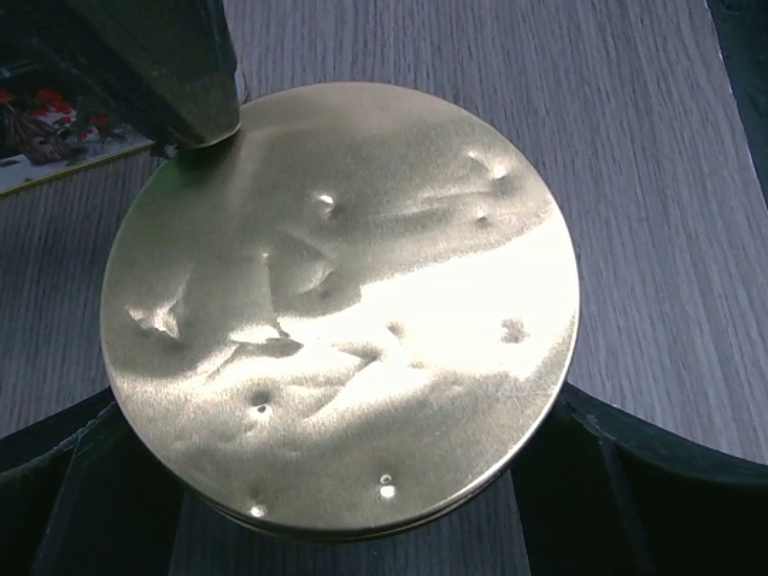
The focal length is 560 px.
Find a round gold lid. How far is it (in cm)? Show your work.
Pixel: (339, 294)
Opposite edges: (151, 451), (535, 172)
Apparent size = √((535 − 151)² + (451 − 172)²) = 475 px
Actual size ≈ 7.8 cm
Distance from the camera = focal length × actual size / apparent size = 560 × 7.8 / 475 = 9.2 cm
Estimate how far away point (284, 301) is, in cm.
9.2
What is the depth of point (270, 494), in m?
0.082
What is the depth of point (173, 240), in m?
0.097
